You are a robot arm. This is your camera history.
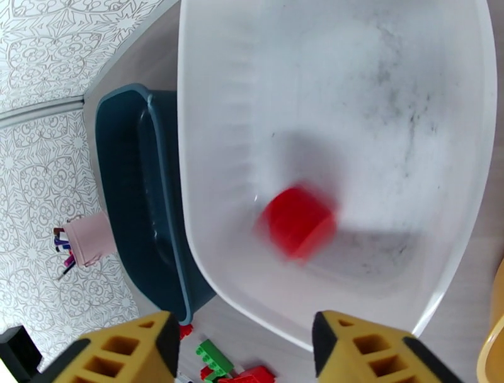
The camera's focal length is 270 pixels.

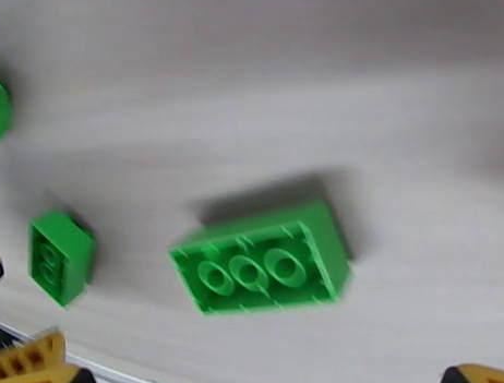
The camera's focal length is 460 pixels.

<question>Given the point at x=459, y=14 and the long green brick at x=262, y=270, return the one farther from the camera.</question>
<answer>The long green brick at x=262, y=270 sits farther back.</answer>
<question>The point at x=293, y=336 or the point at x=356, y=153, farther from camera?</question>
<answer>The point at x=293, y=336 is farther.</answer>
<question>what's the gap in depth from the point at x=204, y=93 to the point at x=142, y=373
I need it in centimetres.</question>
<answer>Close to 10.6 centimetres.</answer>
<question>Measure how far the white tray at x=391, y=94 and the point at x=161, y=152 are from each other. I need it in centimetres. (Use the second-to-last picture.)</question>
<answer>About 15.2 centimetres, straight-line.</answer>
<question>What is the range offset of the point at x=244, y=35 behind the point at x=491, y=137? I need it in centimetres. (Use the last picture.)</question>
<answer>That's about 2.5 centimetres.</answer>
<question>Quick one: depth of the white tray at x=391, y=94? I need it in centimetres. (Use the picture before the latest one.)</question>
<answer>Around 12.6 centimetres.</answer>
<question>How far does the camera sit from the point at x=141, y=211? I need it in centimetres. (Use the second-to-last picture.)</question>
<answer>The camera is 33.3 centimetres from the point at x=141, y=211.</answer>
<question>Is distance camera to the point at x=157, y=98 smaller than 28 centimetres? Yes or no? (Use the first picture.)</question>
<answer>yes</answer>
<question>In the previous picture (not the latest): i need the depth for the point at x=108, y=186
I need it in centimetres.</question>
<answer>29.3 centimetres from the camera.</answer>
